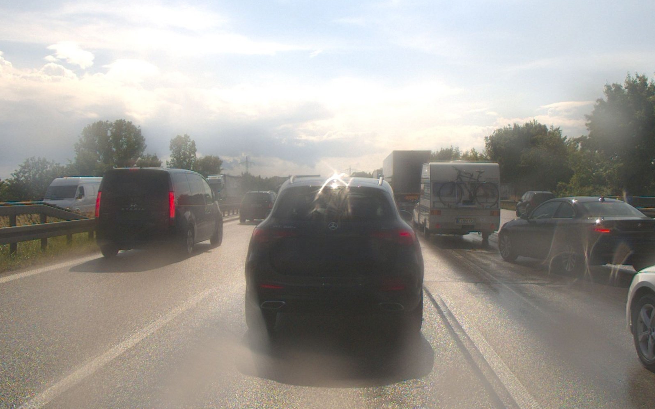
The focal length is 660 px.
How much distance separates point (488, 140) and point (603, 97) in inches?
1284

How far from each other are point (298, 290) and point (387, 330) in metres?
0.90

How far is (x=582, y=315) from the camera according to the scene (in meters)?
8.19

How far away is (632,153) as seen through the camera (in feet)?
145

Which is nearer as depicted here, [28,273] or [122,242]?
[28,273]

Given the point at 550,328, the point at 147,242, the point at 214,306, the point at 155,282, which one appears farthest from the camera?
the point at 147,242

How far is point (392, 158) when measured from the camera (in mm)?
43118

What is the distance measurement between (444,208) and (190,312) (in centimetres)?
1271

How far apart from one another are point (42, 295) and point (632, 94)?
140 feet

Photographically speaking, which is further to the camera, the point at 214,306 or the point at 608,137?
the point at 608,137

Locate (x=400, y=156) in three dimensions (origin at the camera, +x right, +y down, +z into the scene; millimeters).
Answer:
(4816, -2981, 43477)

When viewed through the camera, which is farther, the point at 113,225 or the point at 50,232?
the point at 50,232

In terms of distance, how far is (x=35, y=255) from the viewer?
14.0 meters

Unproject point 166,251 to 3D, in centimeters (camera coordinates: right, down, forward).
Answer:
(-357, 99, 1476)

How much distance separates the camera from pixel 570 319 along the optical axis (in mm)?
8022

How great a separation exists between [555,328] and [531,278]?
4351mm

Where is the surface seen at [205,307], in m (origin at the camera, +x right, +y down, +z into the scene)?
(-1.59, 1.28, 8.70)

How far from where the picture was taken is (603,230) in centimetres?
1183

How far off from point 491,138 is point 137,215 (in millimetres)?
66802

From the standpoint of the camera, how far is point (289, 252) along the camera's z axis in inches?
250

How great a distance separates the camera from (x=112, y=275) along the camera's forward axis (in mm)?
11782

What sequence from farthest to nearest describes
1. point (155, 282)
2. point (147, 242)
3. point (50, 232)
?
1. point (50, 232)
2. point (147, 242)
3. point (155, 282)

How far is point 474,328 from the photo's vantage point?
749 centimetres
